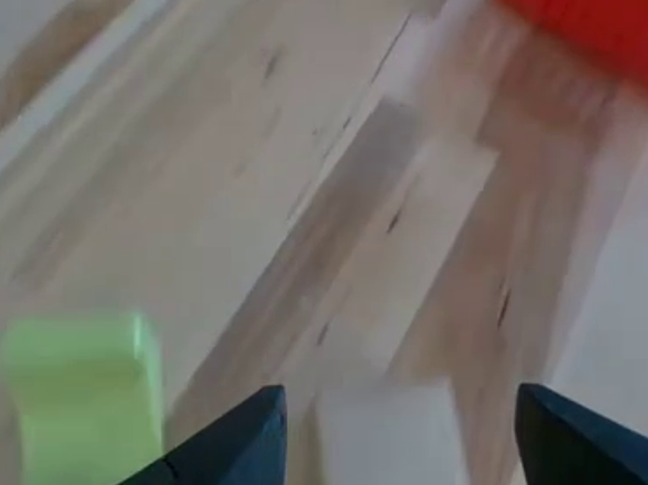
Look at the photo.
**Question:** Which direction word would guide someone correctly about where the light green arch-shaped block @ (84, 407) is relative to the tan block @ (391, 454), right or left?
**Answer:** Left.

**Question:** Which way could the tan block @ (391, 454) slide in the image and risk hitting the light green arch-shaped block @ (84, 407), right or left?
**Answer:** Left.

